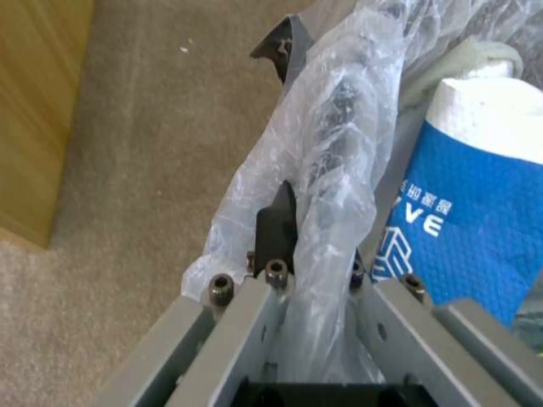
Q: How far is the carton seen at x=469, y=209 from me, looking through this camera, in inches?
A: 5.2 in.
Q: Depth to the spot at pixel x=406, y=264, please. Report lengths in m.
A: 0.149 m.
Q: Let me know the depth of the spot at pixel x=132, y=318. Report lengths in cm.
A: 37.7 cm.
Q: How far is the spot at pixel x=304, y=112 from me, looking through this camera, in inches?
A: 5.1 in.
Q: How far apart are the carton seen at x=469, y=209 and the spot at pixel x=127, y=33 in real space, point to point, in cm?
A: 56.3 cm.
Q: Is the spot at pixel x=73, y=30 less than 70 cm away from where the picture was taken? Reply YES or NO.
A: YES.
